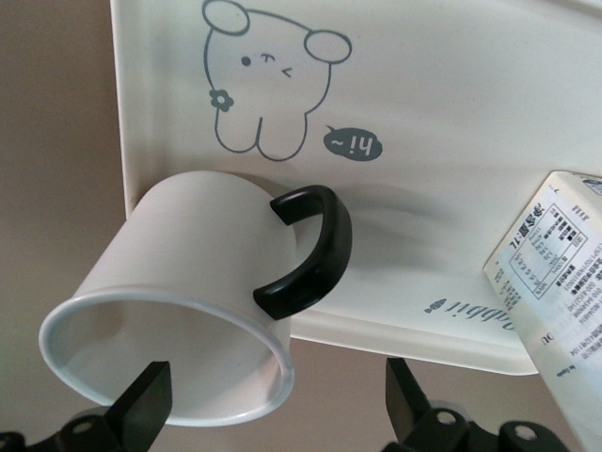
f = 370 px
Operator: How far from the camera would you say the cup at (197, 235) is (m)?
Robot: around 0.142 m
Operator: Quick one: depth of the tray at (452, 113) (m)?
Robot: around 0.159 m
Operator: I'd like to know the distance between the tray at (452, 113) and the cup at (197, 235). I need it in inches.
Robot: around 4.8 in
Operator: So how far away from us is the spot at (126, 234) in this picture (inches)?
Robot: around 5.9 in
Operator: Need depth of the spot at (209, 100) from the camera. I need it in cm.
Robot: around 16.0 cm
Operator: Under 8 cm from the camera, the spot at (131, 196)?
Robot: no
